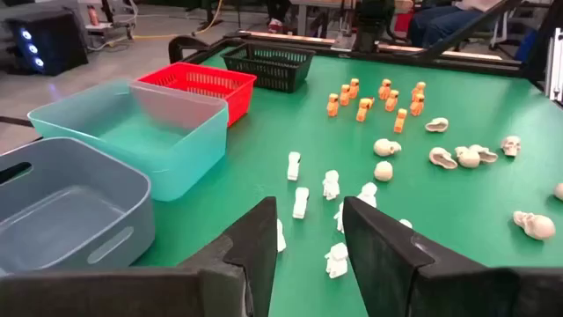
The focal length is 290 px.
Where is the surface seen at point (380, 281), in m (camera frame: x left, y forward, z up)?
(-0.025, 0.074, -0.031)

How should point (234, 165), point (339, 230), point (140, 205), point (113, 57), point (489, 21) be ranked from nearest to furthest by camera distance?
point (140, 205) < point (339, 230) < point (234, 165) < point (489, 21) < point (113, 57)

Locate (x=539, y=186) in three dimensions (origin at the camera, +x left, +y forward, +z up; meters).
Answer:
(-0.304, 0.336, -0.030)

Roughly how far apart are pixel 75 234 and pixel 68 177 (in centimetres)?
7.1

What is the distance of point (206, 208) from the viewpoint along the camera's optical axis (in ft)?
0.962

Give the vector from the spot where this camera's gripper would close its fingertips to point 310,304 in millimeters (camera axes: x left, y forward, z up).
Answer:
(-9, 106, -89)

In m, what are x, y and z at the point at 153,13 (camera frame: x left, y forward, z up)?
(2.356, 5.092, 2.659)

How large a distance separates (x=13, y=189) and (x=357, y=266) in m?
0.323

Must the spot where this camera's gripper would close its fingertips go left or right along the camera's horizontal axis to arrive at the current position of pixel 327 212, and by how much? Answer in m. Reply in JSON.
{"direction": "right", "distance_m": 0.034}

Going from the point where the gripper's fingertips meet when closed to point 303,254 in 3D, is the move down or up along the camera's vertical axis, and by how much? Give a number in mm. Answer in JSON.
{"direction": "down", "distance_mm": 63}

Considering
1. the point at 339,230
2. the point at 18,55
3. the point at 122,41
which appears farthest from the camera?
the point at 122,41

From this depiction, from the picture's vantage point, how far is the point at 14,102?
2321 millimetres

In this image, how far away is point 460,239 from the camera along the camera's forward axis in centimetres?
27.1

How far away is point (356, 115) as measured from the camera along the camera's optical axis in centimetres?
46.5

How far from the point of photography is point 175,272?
1.40 inches

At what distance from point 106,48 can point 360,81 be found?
4017 millimetres

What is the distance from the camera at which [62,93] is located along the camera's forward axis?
8.201ft

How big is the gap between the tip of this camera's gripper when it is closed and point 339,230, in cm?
17.7

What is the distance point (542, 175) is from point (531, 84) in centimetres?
37.9

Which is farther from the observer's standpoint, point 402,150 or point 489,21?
point 489,21

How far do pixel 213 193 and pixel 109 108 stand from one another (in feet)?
0.679

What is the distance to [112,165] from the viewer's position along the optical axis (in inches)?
10.31

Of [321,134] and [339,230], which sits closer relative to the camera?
[339,230]

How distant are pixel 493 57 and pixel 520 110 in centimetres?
28.8

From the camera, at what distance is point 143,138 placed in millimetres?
383

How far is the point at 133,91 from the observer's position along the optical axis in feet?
1.285

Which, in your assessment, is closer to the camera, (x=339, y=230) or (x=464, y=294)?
(x=464, y=294)
